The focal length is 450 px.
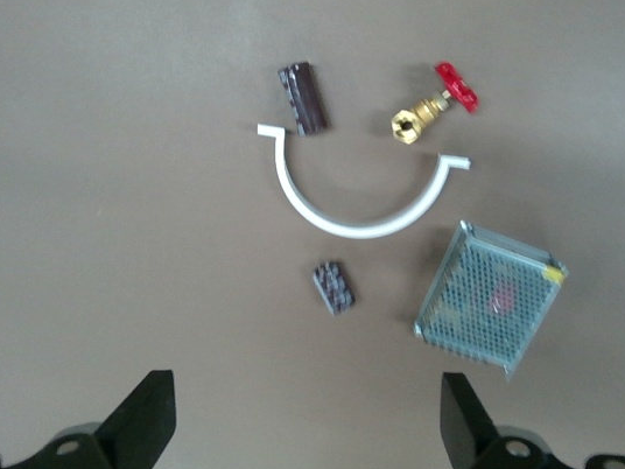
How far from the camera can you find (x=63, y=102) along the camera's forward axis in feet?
1.48

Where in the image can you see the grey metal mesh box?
(491,300)

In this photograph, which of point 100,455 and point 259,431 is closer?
point 100,455

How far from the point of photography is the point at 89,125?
1.491ft

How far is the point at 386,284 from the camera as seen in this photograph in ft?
1.55

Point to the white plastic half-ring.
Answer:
(362, 230)

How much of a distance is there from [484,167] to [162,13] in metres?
0.34

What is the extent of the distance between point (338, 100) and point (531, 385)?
0.37 meters

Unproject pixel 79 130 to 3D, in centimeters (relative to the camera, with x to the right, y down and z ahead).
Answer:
(-23.1, -10.4, 45.7)

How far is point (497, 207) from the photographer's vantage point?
0.44 metres

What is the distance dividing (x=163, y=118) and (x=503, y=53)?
12.81 inches

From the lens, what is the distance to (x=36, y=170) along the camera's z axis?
474 mm

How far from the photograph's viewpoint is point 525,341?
434mm

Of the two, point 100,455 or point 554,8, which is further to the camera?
point 554,8

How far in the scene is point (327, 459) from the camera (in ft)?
1.79

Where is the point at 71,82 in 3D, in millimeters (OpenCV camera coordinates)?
(-232, -147, 444)

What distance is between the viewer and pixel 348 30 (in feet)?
1.33

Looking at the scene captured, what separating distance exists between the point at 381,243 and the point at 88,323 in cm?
34.1

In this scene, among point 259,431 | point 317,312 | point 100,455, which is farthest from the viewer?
point 259,431
